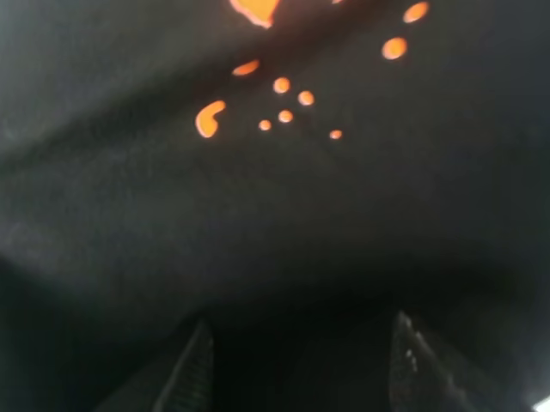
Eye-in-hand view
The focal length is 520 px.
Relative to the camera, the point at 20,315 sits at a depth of 12.3 centimetres.
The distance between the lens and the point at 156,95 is 12.0 centimetres.
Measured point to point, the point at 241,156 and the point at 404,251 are 4.5 centimetres apart.
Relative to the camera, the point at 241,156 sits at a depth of 12.2 centimetres.
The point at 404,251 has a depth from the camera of 12.6 centimetres.
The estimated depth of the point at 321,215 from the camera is 12.4 centimetres.
